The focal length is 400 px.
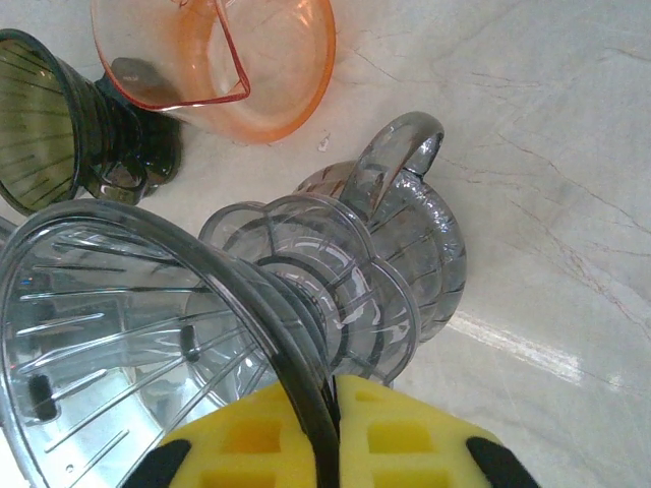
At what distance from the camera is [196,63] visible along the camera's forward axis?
25.8 centimetres

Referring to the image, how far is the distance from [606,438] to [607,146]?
146 mm

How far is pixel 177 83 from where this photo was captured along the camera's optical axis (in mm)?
246

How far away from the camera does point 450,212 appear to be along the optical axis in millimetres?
195

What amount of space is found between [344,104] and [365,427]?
0.635ft

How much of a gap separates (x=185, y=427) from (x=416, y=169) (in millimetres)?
160

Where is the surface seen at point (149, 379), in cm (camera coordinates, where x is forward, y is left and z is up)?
(13.9, 6.0, -4.7)

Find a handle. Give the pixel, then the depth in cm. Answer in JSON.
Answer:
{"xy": [372, 175], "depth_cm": 14.4}

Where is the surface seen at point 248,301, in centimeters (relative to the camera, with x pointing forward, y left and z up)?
(7.0, 1.3, -1.0)

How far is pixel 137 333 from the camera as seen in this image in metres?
0.136

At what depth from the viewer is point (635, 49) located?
6.49 inches

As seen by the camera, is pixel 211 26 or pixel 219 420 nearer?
pixel 219 420

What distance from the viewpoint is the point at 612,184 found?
0.178 meters

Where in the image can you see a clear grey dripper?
[132,315]

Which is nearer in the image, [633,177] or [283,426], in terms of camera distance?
[283,426]

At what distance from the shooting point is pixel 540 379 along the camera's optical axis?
0.691 feet

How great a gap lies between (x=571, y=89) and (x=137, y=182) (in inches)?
9.25

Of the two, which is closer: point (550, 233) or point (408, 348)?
point (408, 348)

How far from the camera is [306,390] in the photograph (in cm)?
6.7
